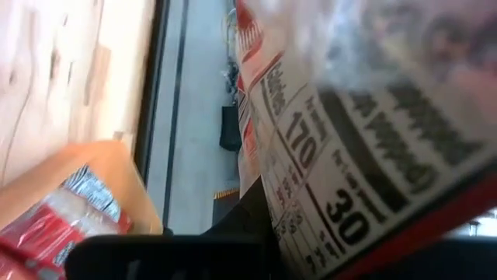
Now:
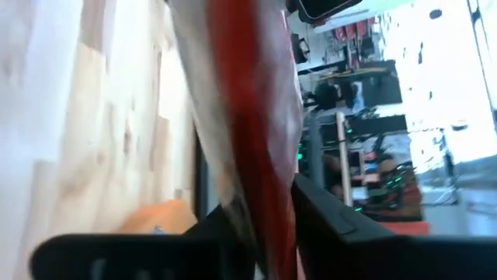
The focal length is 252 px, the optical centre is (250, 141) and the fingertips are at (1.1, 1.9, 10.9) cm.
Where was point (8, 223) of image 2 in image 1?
out of view
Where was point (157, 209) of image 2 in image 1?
[90, 148]
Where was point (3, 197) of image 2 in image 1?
out of view
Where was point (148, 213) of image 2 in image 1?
[79, 151]
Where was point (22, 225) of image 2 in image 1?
out of view
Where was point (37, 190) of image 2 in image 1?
out of view
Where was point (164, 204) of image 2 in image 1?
[99, 144]
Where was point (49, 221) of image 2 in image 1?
out of view
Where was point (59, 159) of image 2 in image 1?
out of view
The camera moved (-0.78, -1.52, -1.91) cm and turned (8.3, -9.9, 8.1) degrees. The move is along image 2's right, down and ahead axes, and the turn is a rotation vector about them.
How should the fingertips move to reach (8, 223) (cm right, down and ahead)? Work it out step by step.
In image 1: out of view, so can't triangulate
Estimated depth ≈ 22.5 cm
Right of the camera ≈ -22.0 cm
Down from the camera ≈ 7.5 cm
Offset = (right, down, depth) - fingertips = (-22.0, 7.5, 22.5) - (1.1, 1.9, 10.9) = (-23.1, 5.6, 11.6) cm
Between the fingers? no
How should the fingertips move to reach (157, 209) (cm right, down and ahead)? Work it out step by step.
In image 1: (90, 148)
Lens distortion: small
With the camera's turn undone = (90, 148) rotated by (-8.3, 9.9, -8.1) degrees = (148, 201)
Shift in x = 148 - 157 = -9 px, too small to triangulate
Estimated depth ≈ 32.4 cm
Right of the camera ≈ -12.1 cm
Down from the camera ≈ 8.9 cm
Offset = (right, down, depth) - fingertips = (-12.1, 8.9, 32.4) - (1.1, 1.9, 10.9) = (-13.2, 7.0, 21.5) cm
Between the fingers? no
